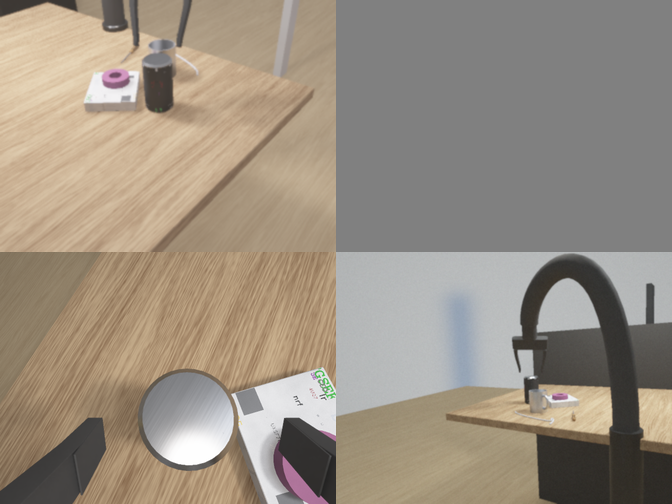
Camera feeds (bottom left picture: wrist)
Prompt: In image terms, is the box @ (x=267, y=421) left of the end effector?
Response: no

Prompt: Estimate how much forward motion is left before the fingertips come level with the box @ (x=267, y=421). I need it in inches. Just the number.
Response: 4.0

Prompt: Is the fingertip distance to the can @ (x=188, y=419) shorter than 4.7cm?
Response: yes

